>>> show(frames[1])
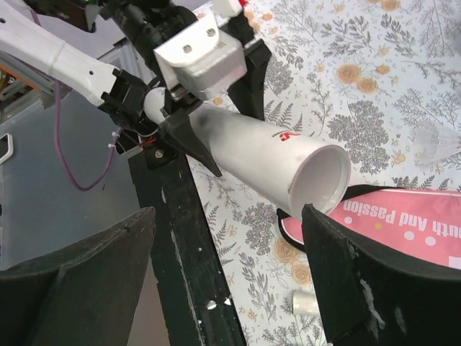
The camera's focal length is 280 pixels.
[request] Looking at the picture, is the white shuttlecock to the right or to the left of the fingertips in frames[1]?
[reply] right
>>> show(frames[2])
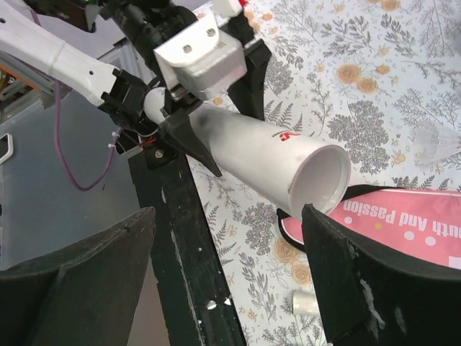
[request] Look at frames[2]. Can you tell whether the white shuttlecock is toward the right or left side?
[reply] right
